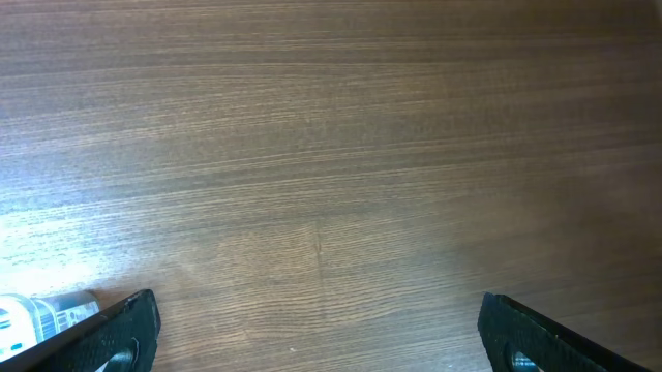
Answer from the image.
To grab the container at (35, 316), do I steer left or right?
Easy: left.

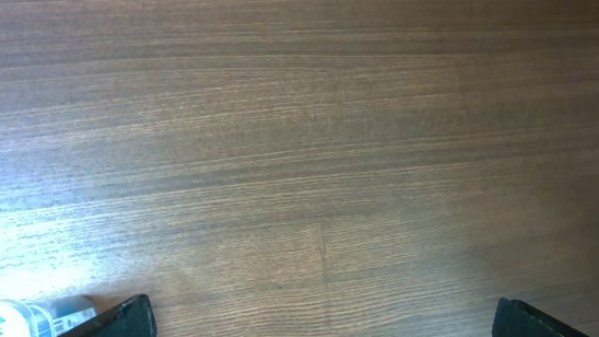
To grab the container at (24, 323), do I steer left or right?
Easy: left.

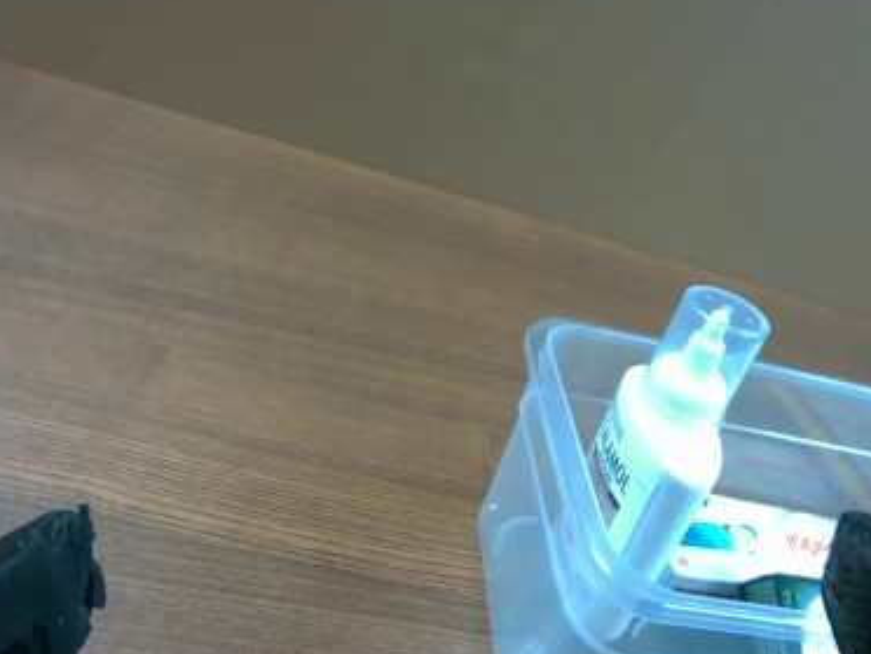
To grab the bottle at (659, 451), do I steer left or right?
Easy: right.

